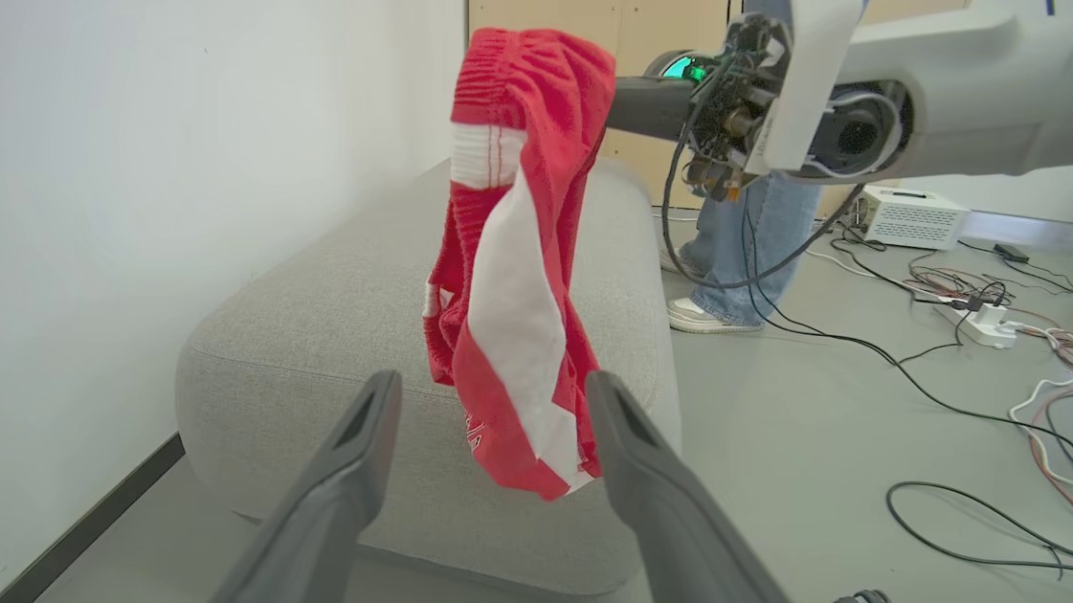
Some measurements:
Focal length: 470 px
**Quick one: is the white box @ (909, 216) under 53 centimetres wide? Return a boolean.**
true

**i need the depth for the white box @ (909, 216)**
about 168.3 centimetres

